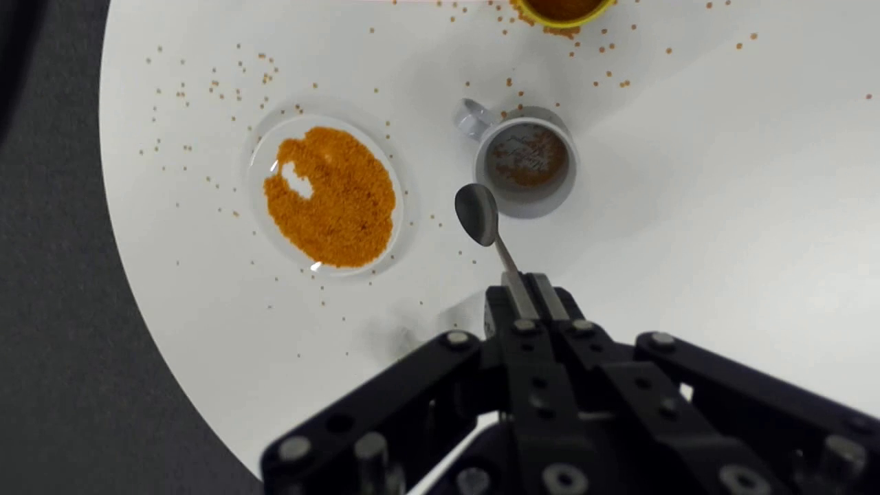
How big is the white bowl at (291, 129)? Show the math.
Physical size ≈ 18.9 cm
Opposite edges: (259, 142), (391, 248)
Apparent size = √((391 - 259)² + (248 - 142)²) = 169 px
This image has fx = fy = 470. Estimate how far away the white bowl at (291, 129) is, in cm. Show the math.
Depth = focal length × physical size / apparent size = 470 × 18.9 / 169 = 52.6 cm
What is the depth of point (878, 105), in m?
0.401
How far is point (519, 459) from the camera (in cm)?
7.5
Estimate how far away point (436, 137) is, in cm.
49.6
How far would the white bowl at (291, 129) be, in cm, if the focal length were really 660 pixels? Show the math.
Depth = focal length × physical size / apparent size = 660 × 18.9 / 169 = 73.8 cm
